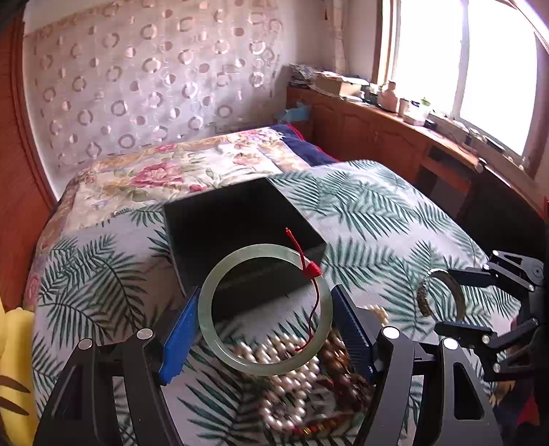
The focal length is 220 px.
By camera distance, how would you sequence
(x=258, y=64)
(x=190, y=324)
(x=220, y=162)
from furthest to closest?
(x=258, y=64) > (x=220, y=162) > (x=190, y=324)

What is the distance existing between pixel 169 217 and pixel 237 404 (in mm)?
198

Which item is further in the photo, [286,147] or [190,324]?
[286,147]

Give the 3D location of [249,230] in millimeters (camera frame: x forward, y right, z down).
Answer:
(266, -30, 9)

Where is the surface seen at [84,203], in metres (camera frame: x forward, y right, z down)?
(0.706, -0.823, -0.096)

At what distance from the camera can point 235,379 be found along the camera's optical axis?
0.485ft

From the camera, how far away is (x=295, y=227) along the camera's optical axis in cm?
22.9

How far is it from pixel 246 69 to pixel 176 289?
2070 mm

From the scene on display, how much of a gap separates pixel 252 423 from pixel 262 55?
2.267 meters

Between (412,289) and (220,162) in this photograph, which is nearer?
(412,289)

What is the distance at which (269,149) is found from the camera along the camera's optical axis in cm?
118.1

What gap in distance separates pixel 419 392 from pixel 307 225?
20.5 cm

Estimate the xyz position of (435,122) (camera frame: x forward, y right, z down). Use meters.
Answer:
(1.165, 1.153, -0.731)

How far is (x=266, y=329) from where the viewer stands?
0.185m

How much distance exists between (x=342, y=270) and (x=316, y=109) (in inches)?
72.73

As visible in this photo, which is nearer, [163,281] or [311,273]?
[311,273]

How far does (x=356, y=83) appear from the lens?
4.772 ft

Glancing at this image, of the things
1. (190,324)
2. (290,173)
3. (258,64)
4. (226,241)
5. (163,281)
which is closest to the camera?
(190,324)

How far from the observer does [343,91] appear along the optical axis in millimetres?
1466

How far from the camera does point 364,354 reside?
69 millimetres

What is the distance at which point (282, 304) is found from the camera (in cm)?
20.5

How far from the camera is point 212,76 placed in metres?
1.587

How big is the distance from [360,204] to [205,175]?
0.774 meters
